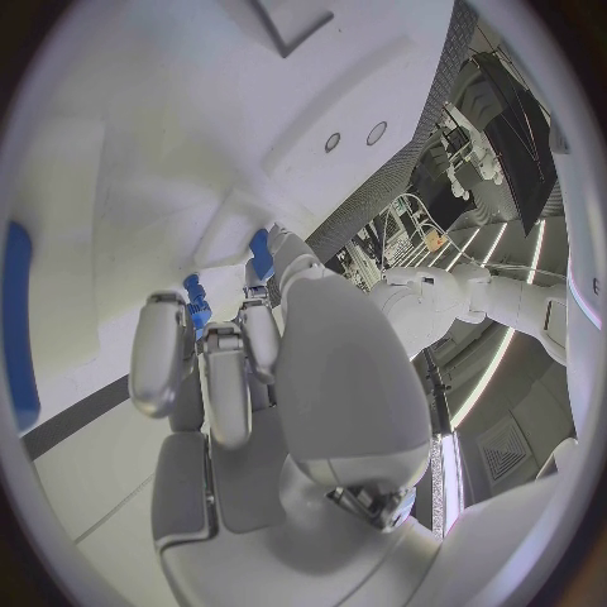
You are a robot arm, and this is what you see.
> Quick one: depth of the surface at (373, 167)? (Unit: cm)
16.9 cm
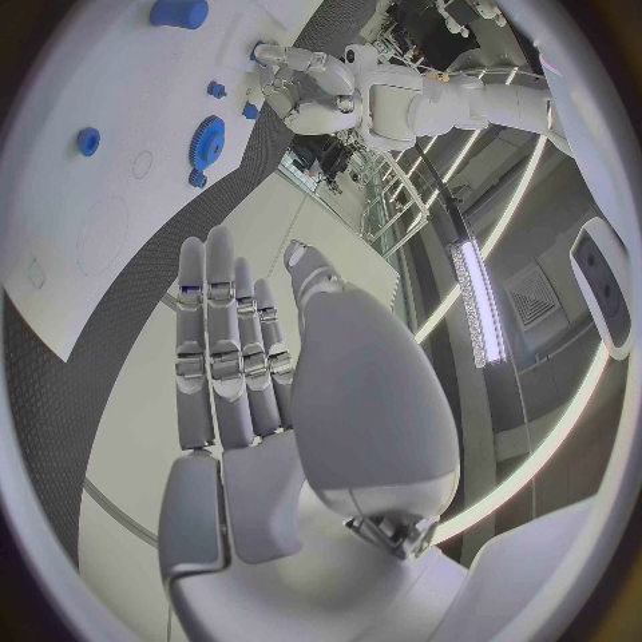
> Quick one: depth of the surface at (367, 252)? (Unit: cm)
138.1 cm
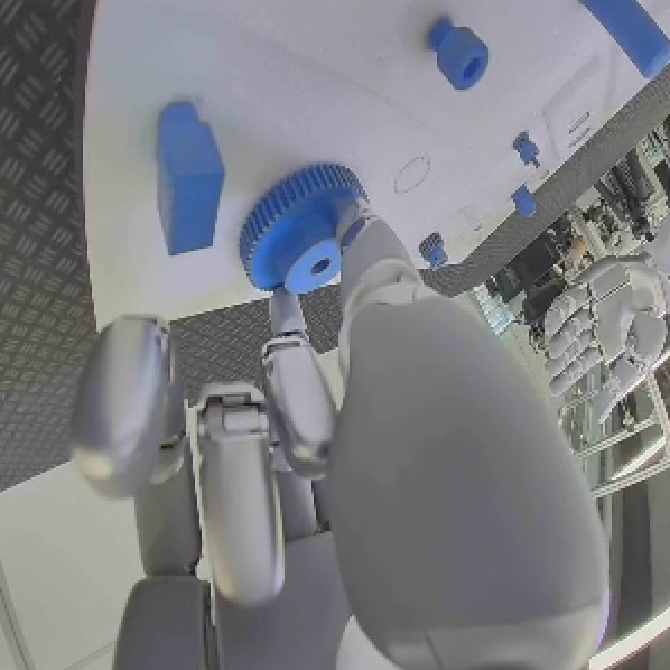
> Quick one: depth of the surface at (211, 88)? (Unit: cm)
6.7 cm
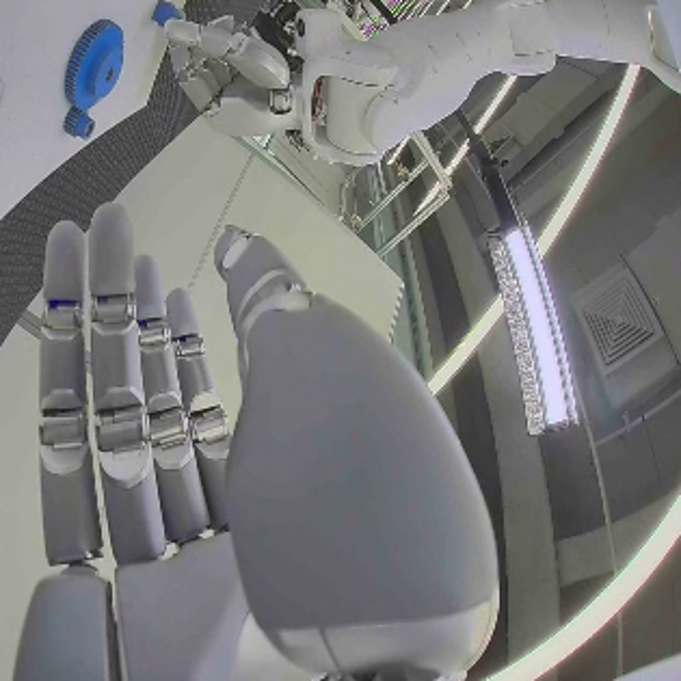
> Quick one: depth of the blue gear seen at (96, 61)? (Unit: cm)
12.7 cm
